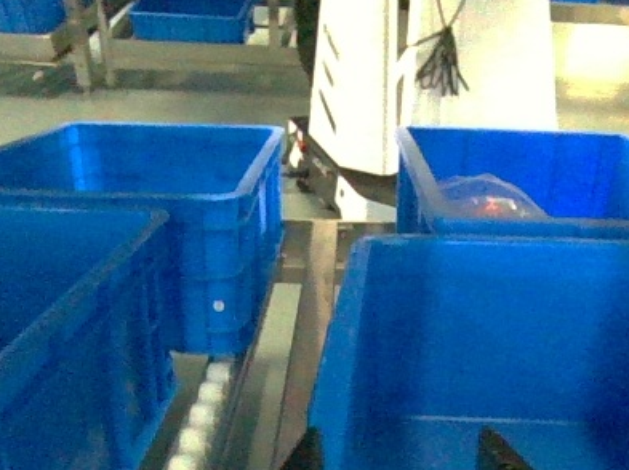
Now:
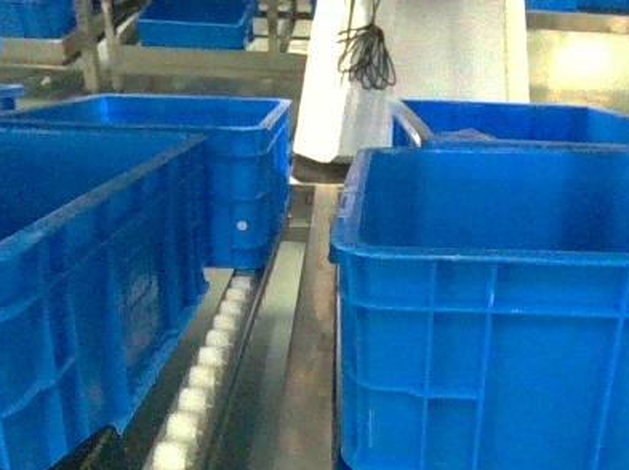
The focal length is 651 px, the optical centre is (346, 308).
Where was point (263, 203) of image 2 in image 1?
[244, 278]
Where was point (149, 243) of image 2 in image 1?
[82, 389]
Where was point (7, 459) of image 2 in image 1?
out of view
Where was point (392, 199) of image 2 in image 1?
[395, 294]
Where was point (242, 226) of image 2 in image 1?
[218, 306]
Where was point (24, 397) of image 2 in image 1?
out of view
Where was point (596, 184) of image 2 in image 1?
out of view
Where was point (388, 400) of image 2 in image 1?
out of view
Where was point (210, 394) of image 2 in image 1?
out of view
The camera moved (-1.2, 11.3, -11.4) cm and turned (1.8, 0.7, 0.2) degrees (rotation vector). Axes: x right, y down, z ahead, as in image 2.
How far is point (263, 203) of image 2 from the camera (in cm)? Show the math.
Same point in image 1: (244, 278)
Lens distortion: small
Without the rotation = (244, 278) rotated by (-1.8, -0.7, -0.2) degrees = (236, 299)
Parallax in y = 299 - 203 = 96 px
Pixels from centre = 299 - 308 = -9 px
Depth = (focal length * move down - pixels from centre * move ahead) / parallax = (651 * 11.3 - (-9) * (-11.4)) / 96 = (7356.3 - 102.6) / 96 = 7253.7 / 96 = 75.6 cm
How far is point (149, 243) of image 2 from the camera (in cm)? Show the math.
Same point in image 1: (82, 389)
Lens distortion: small
Without the rotation = (82, 389) rotated by (-1.8, -0.7, -0.2) degrees = (72, 411)
Parallax in y = 411 - 243 = 168 px
Pixels from centre = 411 - 308 = 103 px
Depth = (focal length * move down - pixels from centre * move ahead) / parallax = (651 * 11.3 - 103 * (-11.4)) / 168 = (7356.3 - (-1174.2)) / 168 = 8530.5 / 168 = 50.8 cm
